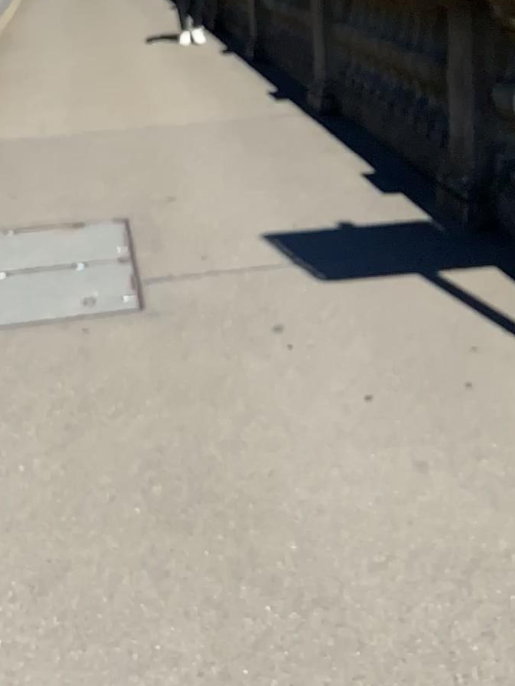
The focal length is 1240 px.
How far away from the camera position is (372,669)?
7.44 ft

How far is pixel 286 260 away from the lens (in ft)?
15.5

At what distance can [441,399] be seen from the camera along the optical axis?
11.1 ft

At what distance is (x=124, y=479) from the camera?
121 inches

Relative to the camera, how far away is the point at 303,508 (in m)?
2.86

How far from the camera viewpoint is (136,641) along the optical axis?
2.42 meters

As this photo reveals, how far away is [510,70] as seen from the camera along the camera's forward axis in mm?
4725

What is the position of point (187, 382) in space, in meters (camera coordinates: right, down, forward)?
(-0.20, 0.11, 3.64)

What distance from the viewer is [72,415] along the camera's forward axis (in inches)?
137

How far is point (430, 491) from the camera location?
2.88 m
